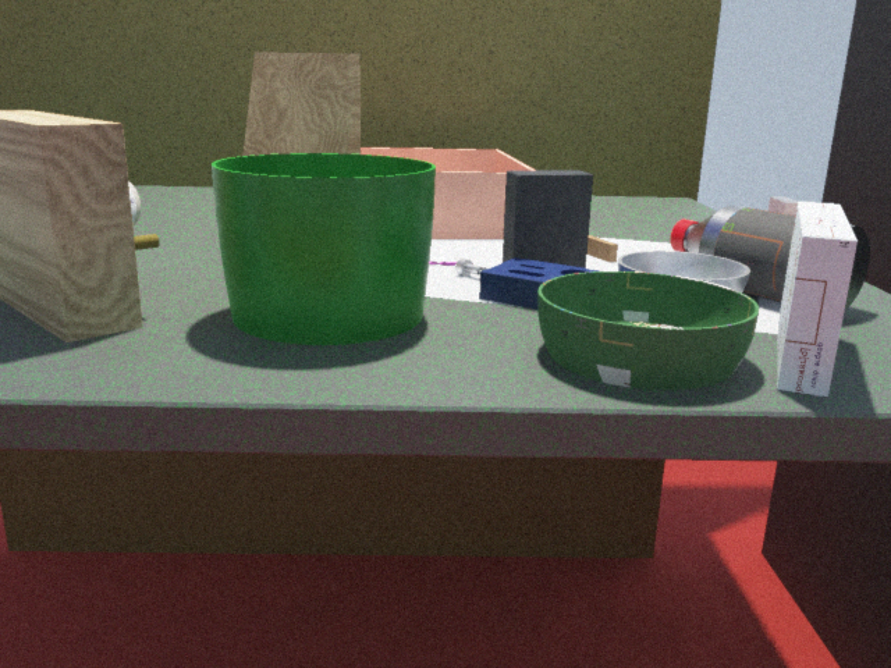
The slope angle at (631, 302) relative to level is 77°.
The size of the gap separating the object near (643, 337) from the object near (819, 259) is 1.6 centimeters.
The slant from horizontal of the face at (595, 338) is 84°.
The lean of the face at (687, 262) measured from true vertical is 11°.
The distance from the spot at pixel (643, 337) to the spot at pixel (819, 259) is 10.2 centimeters.
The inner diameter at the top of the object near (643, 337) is 12.9 centimeters.
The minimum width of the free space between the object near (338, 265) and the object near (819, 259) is 22.7 centimeters.
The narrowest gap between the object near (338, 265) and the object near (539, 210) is 10.2 centimeters.
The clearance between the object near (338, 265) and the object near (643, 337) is 8.2 centimeters.
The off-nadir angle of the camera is 72°.
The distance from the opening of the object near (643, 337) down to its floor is 3.4 centimeters.
